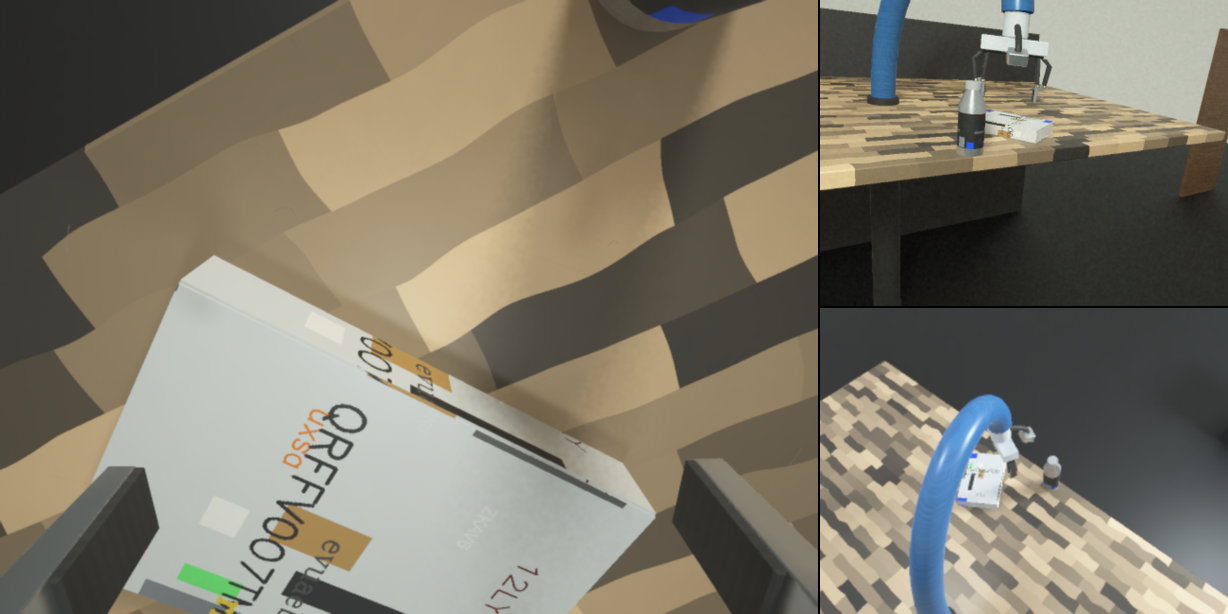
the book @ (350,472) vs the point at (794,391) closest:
the book @ (350,472)
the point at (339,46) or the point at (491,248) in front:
the point at (339,46)
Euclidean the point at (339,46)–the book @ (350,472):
138 millimeters
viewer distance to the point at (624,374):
195 millimeters
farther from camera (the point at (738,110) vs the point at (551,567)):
the point at (551,567)
